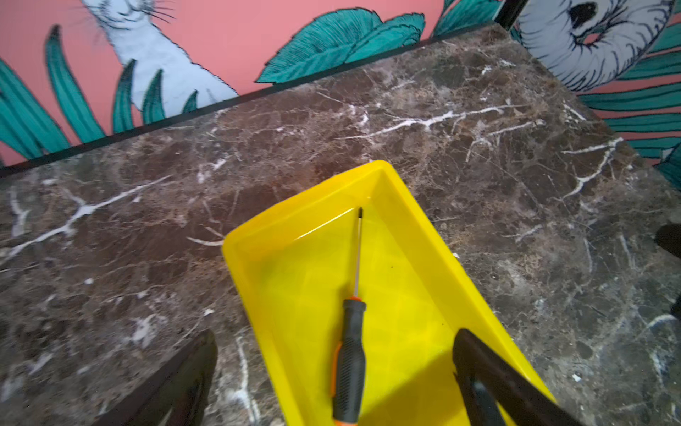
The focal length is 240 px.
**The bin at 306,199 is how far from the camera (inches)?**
About 9.3 inches from the camera.

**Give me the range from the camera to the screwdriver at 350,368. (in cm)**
21.3 centimeters from the camera.

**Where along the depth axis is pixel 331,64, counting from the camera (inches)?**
Its depth is about 17.0 inches.

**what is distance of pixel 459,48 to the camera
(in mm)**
I'd estimate 446 millimeters.

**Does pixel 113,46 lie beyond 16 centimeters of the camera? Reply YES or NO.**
YES

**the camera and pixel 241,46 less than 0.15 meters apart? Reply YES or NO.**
NO

